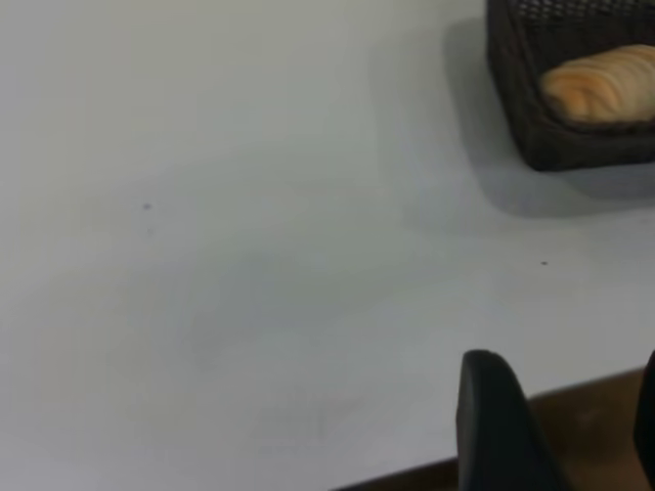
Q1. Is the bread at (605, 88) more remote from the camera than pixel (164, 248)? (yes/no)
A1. no

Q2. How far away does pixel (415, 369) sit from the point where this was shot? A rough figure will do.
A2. 43cm

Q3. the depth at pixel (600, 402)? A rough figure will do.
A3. 42cm

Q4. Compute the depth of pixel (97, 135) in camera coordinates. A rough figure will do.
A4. 50cm

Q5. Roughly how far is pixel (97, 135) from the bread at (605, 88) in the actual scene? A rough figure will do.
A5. 38cm

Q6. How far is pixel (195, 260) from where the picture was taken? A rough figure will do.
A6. 46cm

